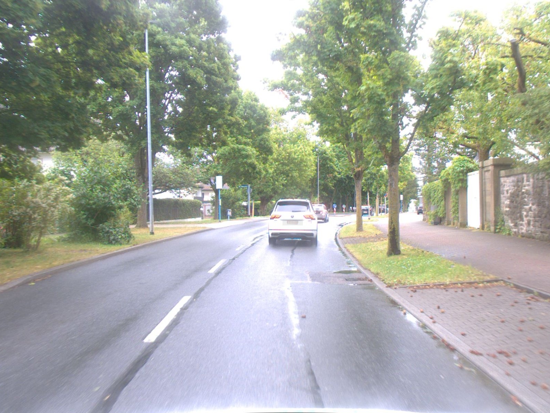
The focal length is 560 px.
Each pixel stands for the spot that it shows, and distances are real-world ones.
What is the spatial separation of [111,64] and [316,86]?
1306 cm

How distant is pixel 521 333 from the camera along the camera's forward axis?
6.35 meters

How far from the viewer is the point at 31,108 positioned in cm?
1219

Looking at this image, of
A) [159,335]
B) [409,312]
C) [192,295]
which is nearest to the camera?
[159,335]

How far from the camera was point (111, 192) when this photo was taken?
1944cm

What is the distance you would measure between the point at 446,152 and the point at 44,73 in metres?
22.7

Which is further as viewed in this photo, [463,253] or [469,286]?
[463,253]

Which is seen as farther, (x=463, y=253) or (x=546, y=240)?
(x=546, y=240)

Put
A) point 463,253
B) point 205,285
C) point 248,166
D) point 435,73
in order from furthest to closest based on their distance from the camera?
point 248,166
point 463,253
point 435,73
point 205,285

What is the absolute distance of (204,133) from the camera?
101 ft

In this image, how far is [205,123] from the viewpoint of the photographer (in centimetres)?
2811

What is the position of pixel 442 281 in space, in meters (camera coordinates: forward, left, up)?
(10.09, -3.06, -1.31)

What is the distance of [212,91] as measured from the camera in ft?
94.3

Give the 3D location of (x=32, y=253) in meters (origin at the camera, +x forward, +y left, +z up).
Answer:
(14.99, 6.48, -1.20)

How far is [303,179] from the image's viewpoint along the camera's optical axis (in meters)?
76.9

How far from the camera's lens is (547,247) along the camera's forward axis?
45.4 ft

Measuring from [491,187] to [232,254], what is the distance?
9.66 m

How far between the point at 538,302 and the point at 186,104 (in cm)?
2366

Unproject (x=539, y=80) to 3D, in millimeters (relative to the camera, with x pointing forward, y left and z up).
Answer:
(16585, -7996, 3646)

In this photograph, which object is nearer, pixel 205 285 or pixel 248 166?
pixel 205 285

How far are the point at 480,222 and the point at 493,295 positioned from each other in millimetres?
14251

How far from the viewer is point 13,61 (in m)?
9.98

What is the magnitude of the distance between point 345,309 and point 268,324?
1.64 m
